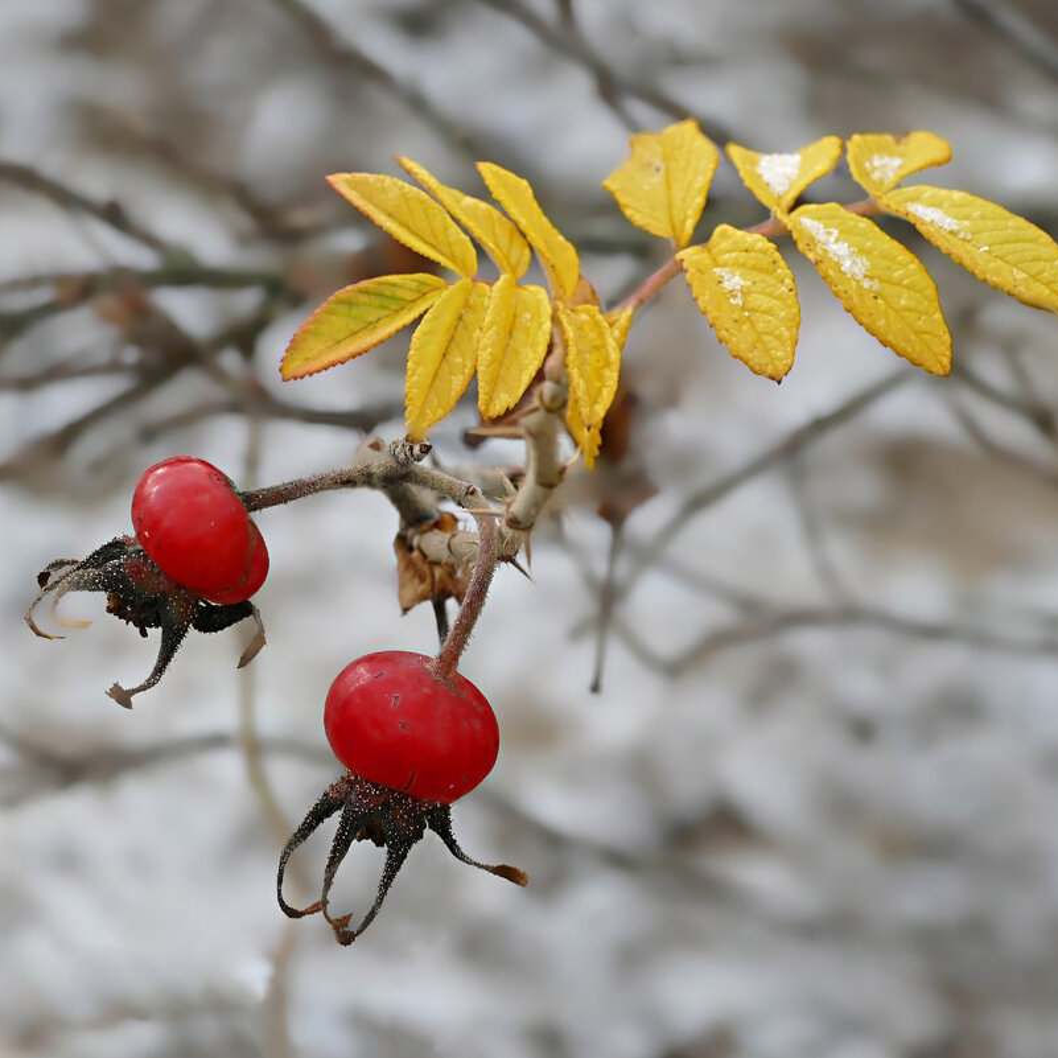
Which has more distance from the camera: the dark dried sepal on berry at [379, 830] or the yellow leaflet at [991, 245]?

The dark dried sepal on berry.

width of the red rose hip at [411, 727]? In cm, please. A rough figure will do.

My estimate is 2cm.

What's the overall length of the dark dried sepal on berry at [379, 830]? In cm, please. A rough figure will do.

close to 3cm

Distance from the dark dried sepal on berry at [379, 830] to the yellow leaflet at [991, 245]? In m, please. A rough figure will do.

I'd say 0.09m.

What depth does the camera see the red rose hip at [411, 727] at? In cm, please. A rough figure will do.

I'd estimate 15cm.

